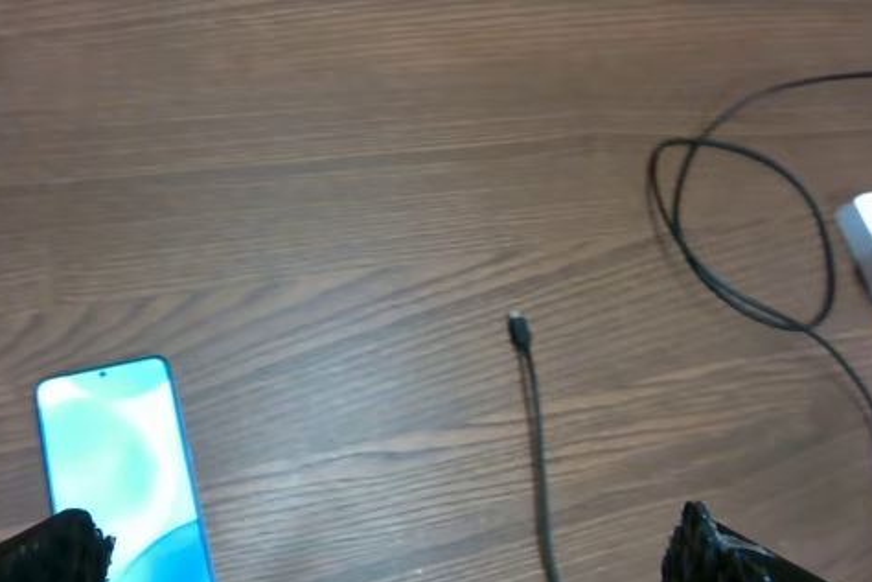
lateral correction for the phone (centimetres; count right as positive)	-16
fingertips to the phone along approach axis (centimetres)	20
